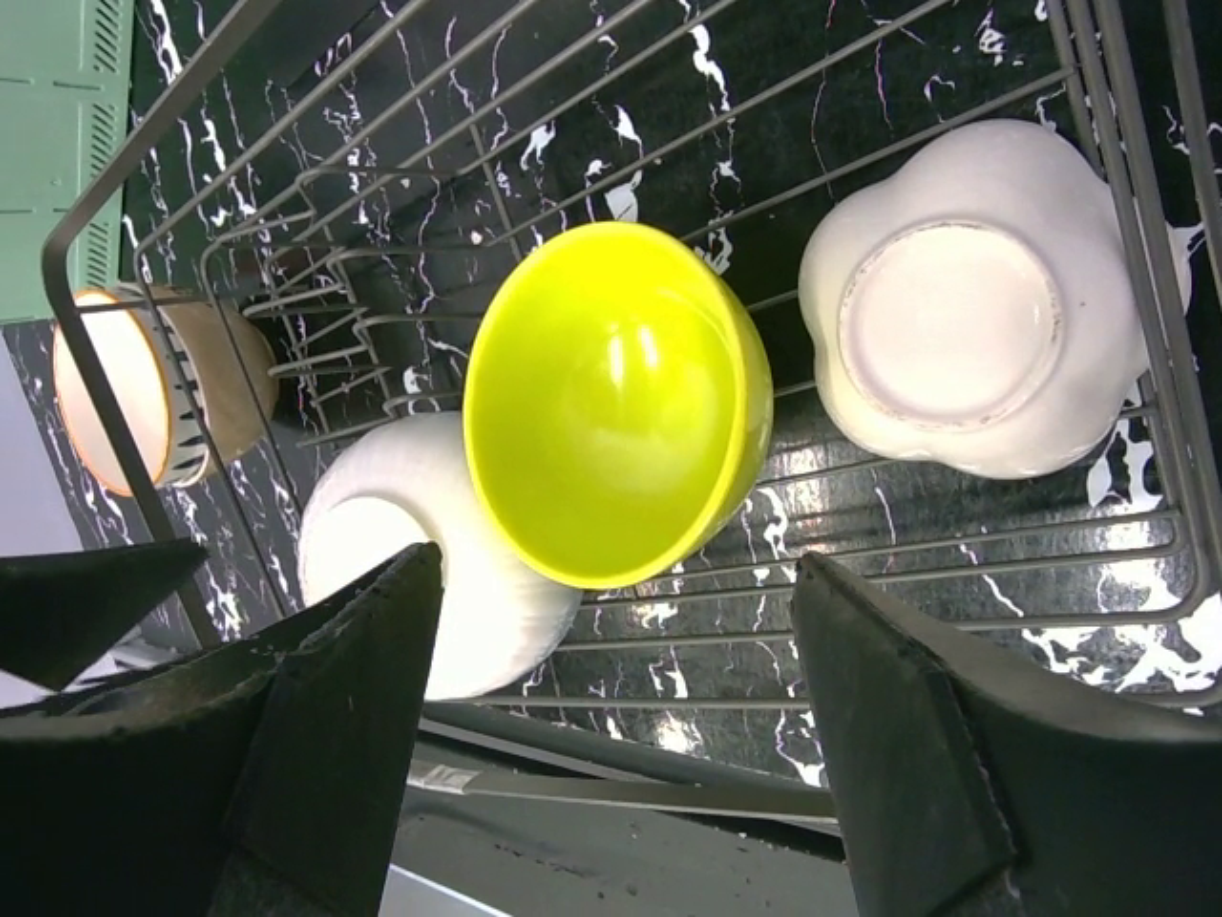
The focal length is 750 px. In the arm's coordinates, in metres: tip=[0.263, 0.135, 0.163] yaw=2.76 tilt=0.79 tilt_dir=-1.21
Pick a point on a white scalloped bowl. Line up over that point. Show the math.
White scalloped bowl: pixel (955, 306)
Going straight down, the gripper lands at: (744, 479)
Offset right in the image ≈ 0.042 m
Offset up in the image ≈ 0.045 m
Image right, in the arm's axes = (cos(yaw), sin(yaw)) = (cos(2.76), sin(2.76)) = (-0.928, 0.372)
Image up, in the arm's axes = (-sin(yaw), cos(yaw)) = (-0.372, -0.928)
Move = offset right · image right + offset up · image up = 0.042 · (-0.928, 0.372) + 0.045 · (-0.372, -0.928) = (-0.056, -0.026) m
Target = tip + move = (0.263, 0.135) + (-0.056, -0.026) = (0.207, 0.109) m
Length of the move = √((-0.056)² + (-0.026)²) = 0.062 m
Already lined up (within 0.02 m)? 0.062 ≥ 0.02, so no
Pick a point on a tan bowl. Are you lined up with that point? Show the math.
Tan bowl: pixel (163, 383)
Going straight down, the gripper lands at: (744, 479)
Offset right in the image ≈ -0.315 m
Offset up in the image ≈ -0.010 m (measured in the arm's xy plane; from this camera angle, the point appears above the landing spot)
Image right, in the arm's axes = (cos(yaw), sin(yaw)) = (cos(2.76), sin(2.76)) = (-0.928, 0.372)
Image up, in the arm's axes = (-sin(yaw), cos(yaw)) = (-0.372, -0.928)
Move = offset right · image right + offset up · image up = -0.315 · (-0.928, 0.372) + (-0.010) · (-0.372, -0.928) = (0.296, -0.108) m
Target = tip + move = (0.263, 0.135) + (0.296, -0.108) = (0.559, 0.027) m
Length of the move = √(0.296² + (-0.108)²) = 0.315 m
Lined up (within 0.02 m)? 0.315 ≥ 0.02, so no
